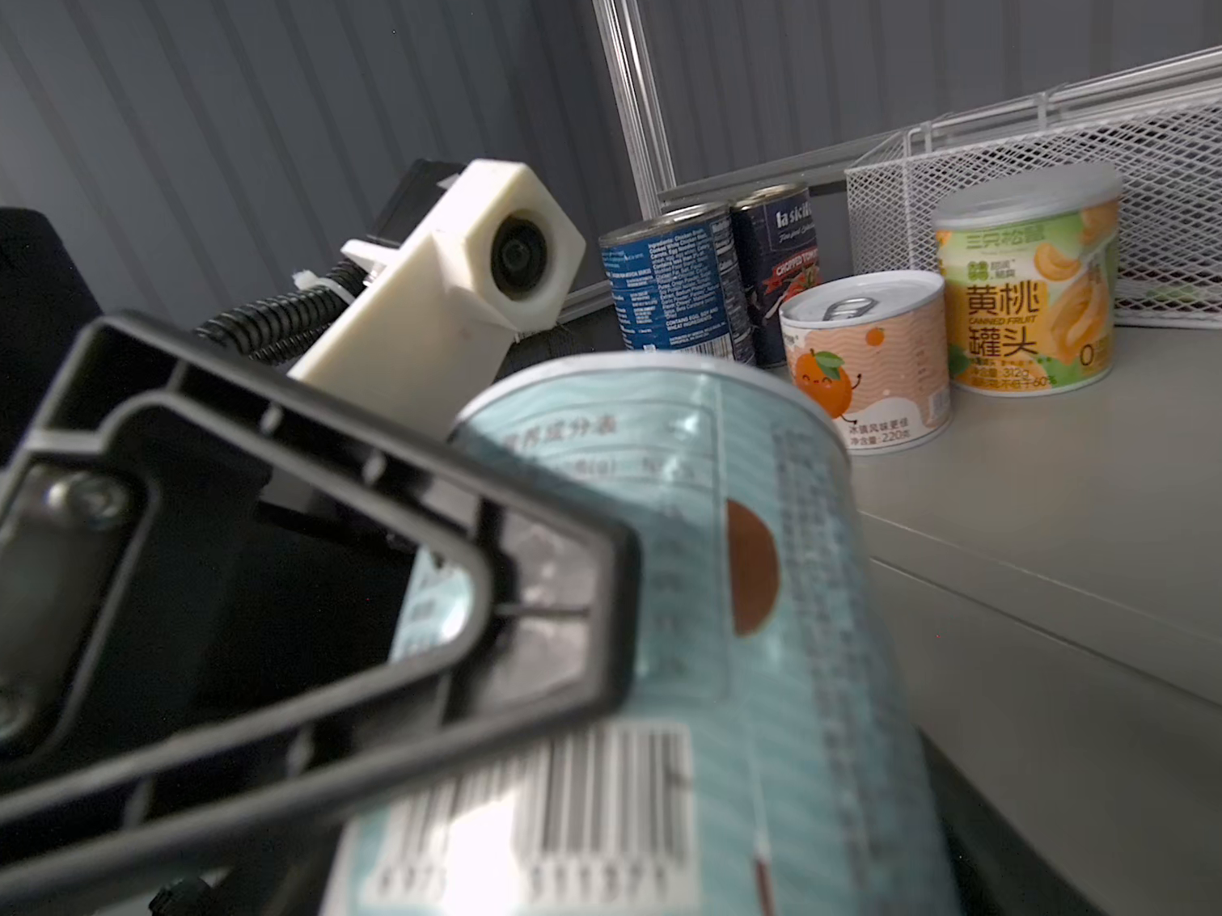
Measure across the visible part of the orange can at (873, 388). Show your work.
Physical span ≈ 8.8 cm
Edges: (859, 275), (881, 452)
Span in the image = √((881 − 859)² + (452 − 275)²) = 178 px
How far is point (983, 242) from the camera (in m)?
0.247
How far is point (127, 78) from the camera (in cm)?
53.0
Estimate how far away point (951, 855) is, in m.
0.053
